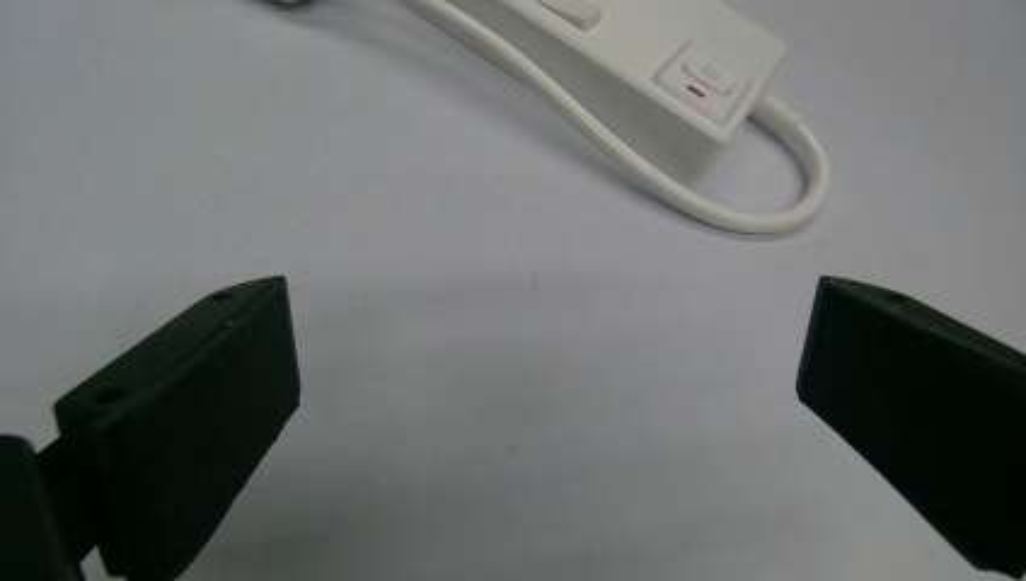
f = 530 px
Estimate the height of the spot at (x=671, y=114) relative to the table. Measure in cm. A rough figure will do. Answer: 2 cm
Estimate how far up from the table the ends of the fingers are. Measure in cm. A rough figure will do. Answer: 3 cm
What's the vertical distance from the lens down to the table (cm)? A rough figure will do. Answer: 12 cm
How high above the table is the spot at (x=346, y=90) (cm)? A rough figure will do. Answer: 0 cm
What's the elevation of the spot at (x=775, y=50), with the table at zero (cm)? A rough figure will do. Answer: 2 cm
